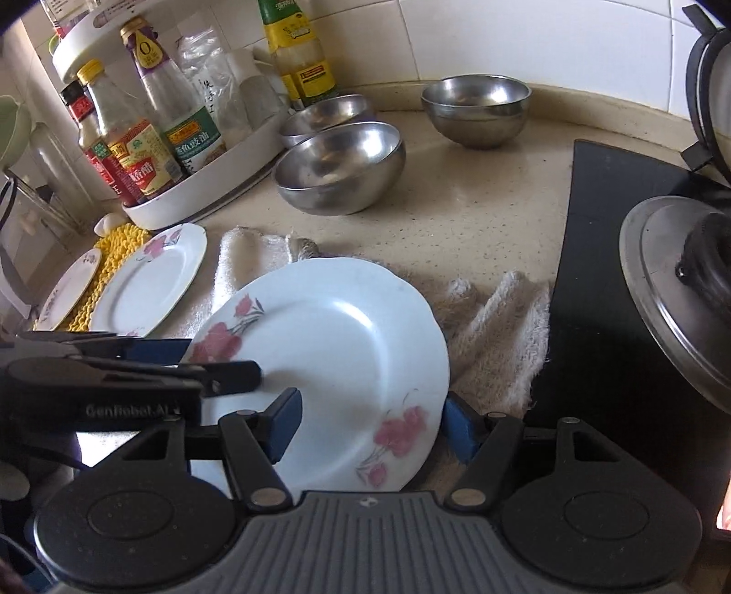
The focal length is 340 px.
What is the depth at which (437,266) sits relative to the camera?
0.23m

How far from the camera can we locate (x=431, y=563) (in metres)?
0.04

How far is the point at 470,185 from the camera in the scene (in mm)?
276

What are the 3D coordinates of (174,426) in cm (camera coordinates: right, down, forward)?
(-5.3, 3.0, 8.0)

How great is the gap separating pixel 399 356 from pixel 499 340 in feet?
0.18

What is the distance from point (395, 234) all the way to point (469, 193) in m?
0.08

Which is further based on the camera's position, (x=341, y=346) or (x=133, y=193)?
(x=133, y=193)

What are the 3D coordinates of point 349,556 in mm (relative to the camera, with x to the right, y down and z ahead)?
(-3, 36, 43)

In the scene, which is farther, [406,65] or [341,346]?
[406,65]

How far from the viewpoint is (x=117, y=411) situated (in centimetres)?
9.1

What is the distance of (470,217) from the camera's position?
0.25 m

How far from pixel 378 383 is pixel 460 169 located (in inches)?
8.88

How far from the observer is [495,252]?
22.3cm

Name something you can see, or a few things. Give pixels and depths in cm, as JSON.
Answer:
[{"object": "white turntable tray", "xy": [205, 197], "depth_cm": 35.5}, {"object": "black gas stove", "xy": [590, 274], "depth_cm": 18.4}, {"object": "white towel", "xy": [498, 328], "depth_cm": 17.7}, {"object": "yellow mat", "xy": [108, 269], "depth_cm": 36.5}]

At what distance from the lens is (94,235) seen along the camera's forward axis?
517mm

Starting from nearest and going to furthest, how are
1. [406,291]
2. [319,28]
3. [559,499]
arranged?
[559,499], [406,291], [319,28]

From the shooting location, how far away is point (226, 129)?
35.1 cm

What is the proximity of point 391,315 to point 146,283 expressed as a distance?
0.29 m
